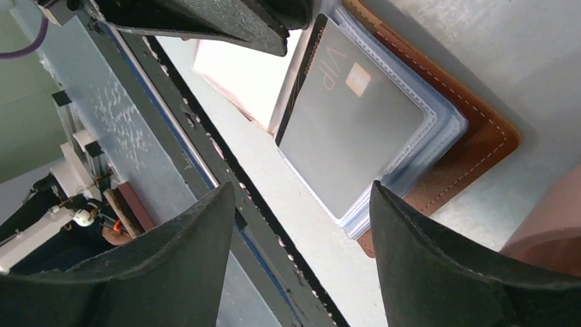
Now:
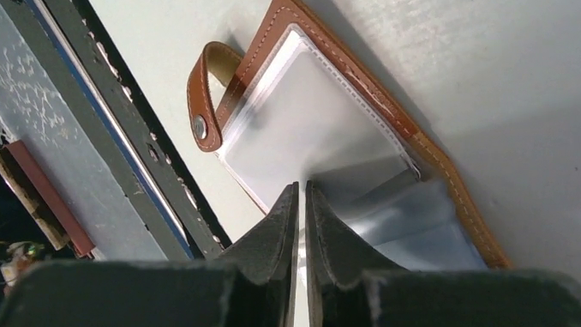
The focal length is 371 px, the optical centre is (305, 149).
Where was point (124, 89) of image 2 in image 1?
[163, 67]
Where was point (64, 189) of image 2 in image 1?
[157, 215]
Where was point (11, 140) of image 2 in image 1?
[121, 182]
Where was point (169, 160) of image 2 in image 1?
[198, 119]
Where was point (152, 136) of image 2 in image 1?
[185, 100]
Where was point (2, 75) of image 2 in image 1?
[108, 117]
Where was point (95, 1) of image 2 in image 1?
hidden
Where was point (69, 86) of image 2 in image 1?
[137, 91]
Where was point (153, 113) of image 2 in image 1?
[183, 80]
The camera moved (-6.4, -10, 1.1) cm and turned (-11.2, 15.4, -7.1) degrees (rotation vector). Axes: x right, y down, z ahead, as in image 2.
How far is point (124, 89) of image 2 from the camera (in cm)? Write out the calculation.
In image 1: (163, 67)
Lens distortion: small
Corrected for the turn = (163, 67) rotated by (11.2, -15.4, 7.1) degrees = (34, -64)
Shift in y = -64 - 89 = -153 px
Pixels from centre = -64 - 149 = -213 px
Depth = (focal length * move down - pixels from centre * move ahead) / shift = (371 * (-10) - (-213) * 1.1) / (-153) = (-3710 - (-234.3)) / (-153) = -3475.7 / (-153) = 22.7 cm
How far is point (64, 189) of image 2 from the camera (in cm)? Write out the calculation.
In image 1: (157, 215)
Lens distortion: small
Corrected for the turn = (157, 215) rotated by (11.2, -15.4, 7.1) degrees = (23, 118)
Shift in y = 118 - 189 = -71 px
Pixels from centre = 118 - 149 = -31 px
Depth = (focal length * move down - pixels from centre * move ahead) / shift = (371 * (-10) - (-31) * 1.1) / (-71) = (-3710 - (-34.1)) / (-71) = -3675.9 / (-71) = 51.8 cm
